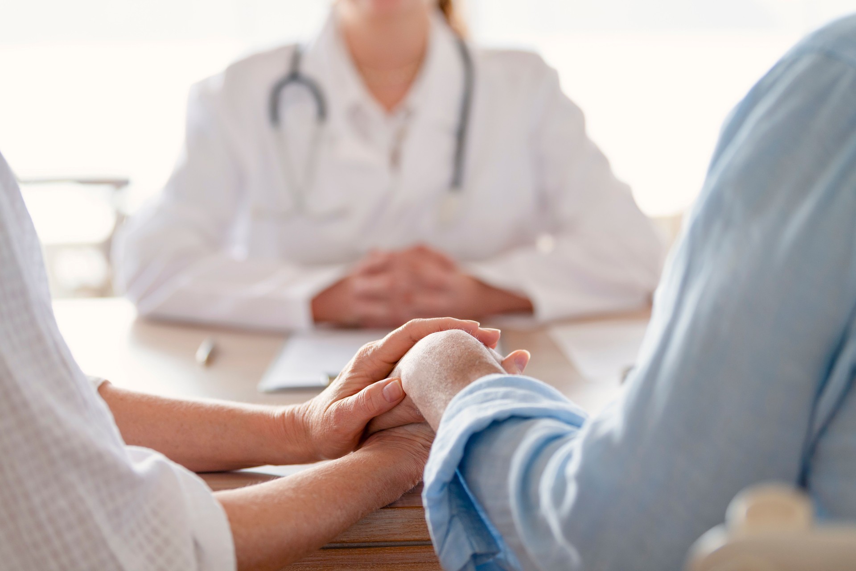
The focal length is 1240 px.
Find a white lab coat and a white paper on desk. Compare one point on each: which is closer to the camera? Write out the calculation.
White lab coat: at (384, 195), depth ~ 127.3 cm
White paper on desk: at (315, 357), depth ~ 103.2 cm
Comparison: 103.2 < 127.3
Closer to the camera: white paper on desk
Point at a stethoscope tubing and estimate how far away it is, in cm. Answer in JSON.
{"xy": [323, 108], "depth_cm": 126.6}
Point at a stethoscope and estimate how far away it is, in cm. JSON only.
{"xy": [322, 119], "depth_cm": 126.8}
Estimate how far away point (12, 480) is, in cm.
69.7
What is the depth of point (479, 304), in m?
1.143
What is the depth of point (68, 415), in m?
0.710
